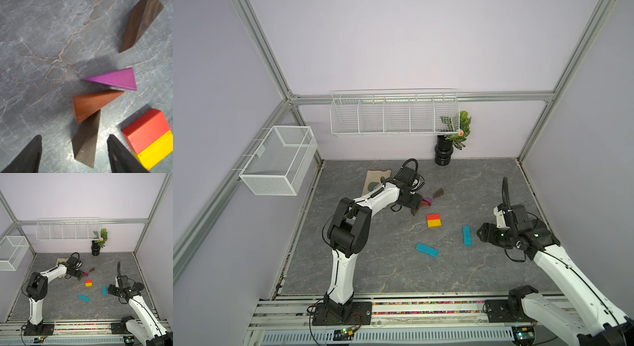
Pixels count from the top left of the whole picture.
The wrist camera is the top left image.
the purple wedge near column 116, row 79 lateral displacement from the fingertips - Right 4.9 cm.
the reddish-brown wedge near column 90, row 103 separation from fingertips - 3.9 cm.
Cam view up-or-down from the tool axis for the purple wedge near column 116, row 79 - Up.
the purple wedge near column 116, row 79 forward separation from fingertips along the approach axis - 3.8 cm.
